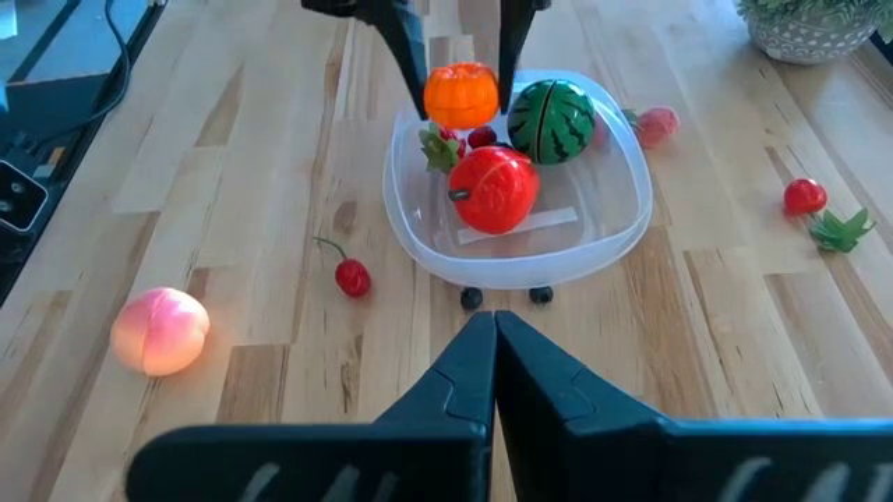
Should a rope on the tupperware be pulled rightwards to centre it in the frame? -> no
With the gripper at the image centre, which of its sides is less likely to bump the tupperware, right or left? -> left
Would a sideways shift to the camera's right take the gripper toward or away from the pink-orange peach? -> away from
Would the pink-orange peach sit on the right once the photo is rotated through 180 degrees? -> yes
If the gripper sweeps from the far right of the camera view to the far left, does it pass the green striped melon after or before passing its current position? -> before
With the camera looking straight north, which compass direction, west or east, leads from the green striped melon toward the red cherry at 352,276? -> west
